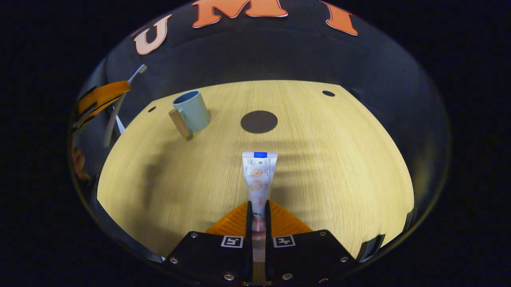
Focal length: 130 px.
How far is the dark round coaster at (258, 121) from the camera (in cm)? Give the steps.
Physical size ≈ 9.5 cm
Opposite edges: (240, 122), (277, 122)
Size in pixels = 277 − 240 = 37 px
Distance = focal length × physical size / size in pixels = 130 × 9.5 / 37 = 33.4 cm
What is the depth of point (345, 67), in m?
0.364
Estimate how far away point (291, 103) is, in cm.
37.2
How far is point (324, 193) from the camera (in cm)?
18.7
